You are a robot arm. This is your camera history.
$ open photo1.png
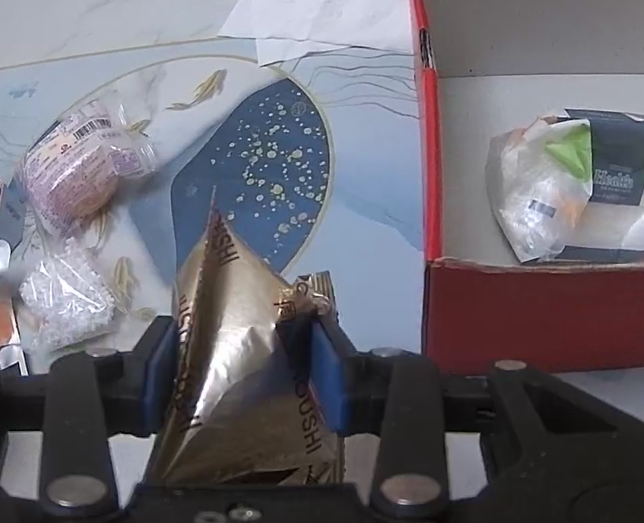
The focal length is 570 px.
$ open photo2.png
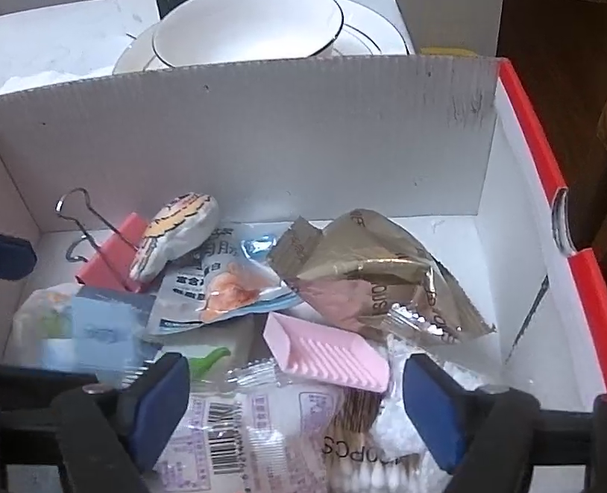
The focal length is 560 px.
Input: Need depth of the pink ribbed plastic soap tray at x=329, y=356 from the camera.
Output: about 20.9 centimeters
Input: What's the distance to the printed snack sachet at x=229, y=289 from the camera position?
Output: about 25.9 centimeters
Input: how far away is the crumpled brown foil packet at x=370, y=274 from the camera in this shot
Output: about 22.3 centimeters
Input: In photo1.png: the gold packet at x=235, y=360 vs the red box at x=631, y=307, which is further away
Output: the red box
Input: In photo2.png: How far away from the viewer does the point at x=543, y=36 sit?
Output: about 185.6 centimeters
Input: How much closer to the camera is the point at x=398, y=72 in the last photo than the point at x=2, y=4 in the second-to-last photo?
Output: 30.7 centimeters
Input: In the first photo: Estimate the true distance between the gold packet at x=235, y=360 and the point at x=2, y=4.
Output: about 65.2 centimeters
